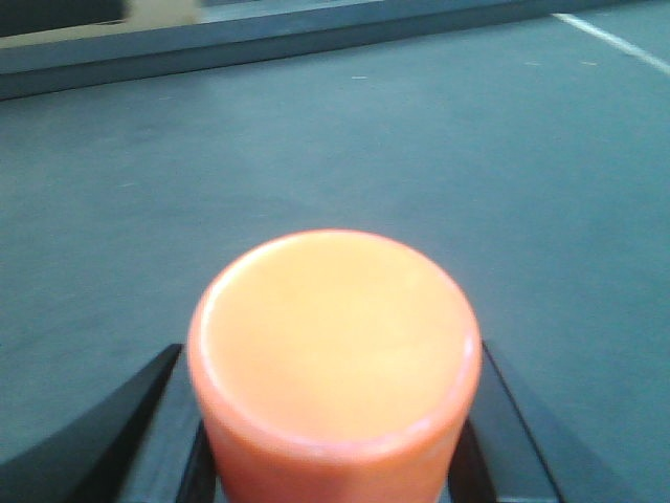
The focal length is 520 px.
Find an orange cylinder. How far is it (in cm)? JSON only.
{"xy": [336, 345], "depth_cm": 8.4}
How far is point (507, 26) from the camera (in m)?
0.99
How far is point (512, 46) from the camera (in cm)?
92.6
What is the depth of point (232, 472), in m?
0.08
